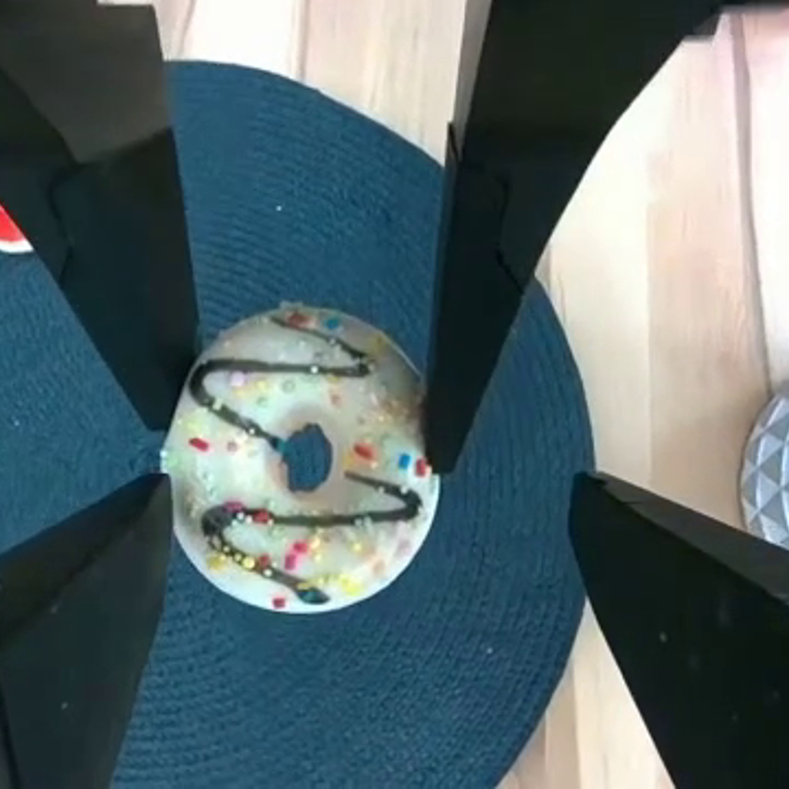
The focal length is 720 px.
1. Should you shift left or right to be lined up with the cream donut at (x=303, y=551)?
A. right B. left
B
